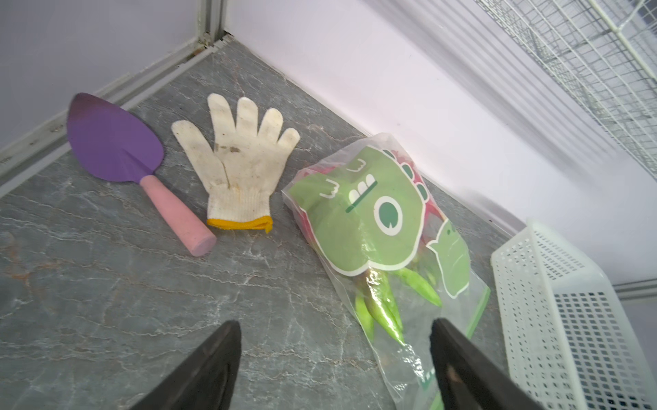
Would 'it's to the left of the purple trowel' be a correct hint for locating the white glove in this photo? no
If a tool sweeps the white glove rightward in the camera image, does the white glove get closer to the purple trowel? no
